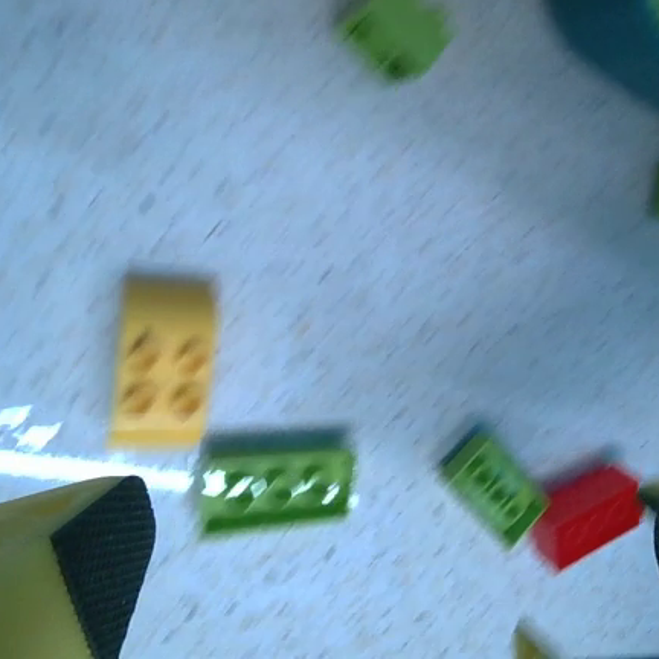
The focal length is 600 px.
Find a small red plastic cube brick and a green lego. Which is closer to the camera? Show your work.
Small red plastic cube brick: pixel (597, 507), depth ≈ 31.7 cm
Green lego: pixel (400, 32), depth ≈ 20.5 cm
Depths: 20.5 < 31.7
Closer to the camera: green lego
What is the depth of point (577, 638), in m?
0.371
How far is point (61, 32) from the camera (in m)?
0.187
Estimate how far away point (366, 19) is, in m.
0.203
